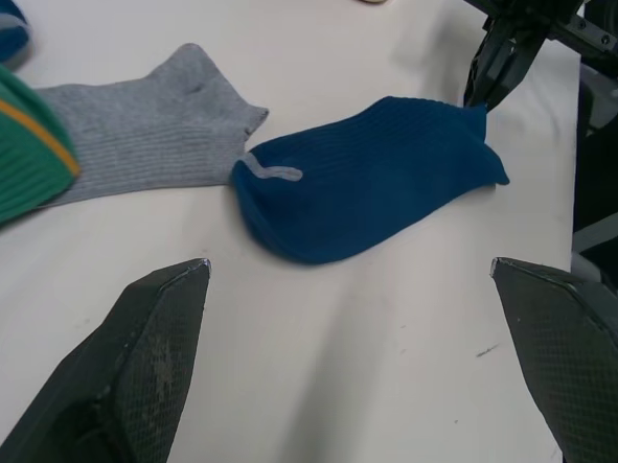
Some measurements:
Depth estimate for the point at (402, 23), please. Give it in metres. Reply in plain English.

The distance from the camera to the point at (402, 23) is 0.381 metres.

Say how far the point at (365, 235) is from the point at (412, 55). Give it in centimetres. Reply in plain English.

In the real scene, the point at (365, 235) and the point at (412, 55) are separated by 21.1 centimetres, point to point.

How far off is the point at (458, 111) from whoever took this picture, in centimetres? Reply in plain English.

The point at (458, 111) lies at roughly 25.7 centimetres from the camera.

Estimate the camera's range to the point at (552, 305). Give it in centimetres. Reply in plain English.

From the lens, the point at (552, 305) is about 7.5 centimetres away.

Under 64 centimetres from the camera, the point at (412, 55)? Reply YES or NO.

YES

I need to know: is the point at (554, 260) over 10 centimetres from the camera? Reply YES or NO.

YES

